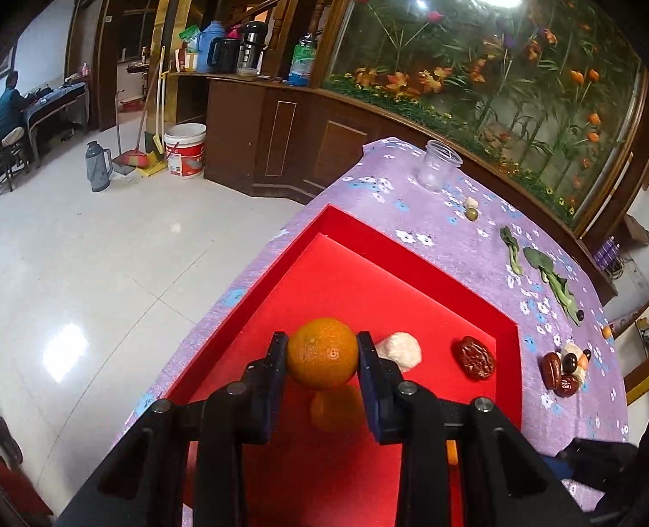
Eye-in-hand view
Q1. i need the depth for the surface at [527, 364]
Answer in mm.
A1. 217

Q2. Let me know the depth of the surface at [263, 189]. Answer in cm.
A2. 152.8

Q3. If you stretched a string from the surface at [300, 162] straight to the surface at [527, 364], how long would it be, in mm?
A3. 1496

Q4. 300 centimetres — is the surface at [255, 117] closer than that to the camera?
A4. yes

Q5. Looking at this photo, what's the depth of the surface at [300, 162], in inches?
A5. 57.7

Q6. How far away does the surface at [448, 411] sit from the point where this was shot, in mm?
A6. 66

